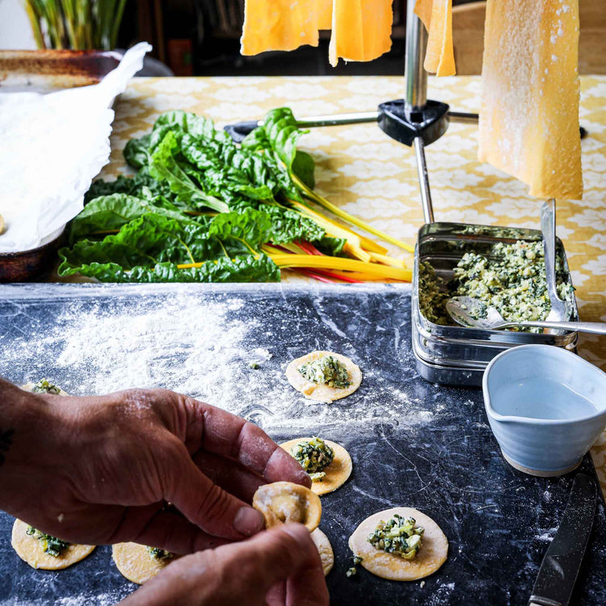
<question>the stainless steel container, width
a. 29.5 centimeters
b. 13.9 centimeters</question>
<answer>b</answer>
<question>the depth at the pasta drying rack?
a. 119.7 centimeters
b. 57.9 centimeters</question>
<answer>a</answer>
<question>Would a 17 centimeters slot accommodate the raw pasta round at x=394, y=561 widthwise?
a. No
b. Yes</question>
<answer>b</answer>
<question>Tell me the distance from the viewpoint to the serving spoon at x=550, y=263.
a. 91.9 centimeters
b. 152.9 centimeters</question>
<answer>a</answer>
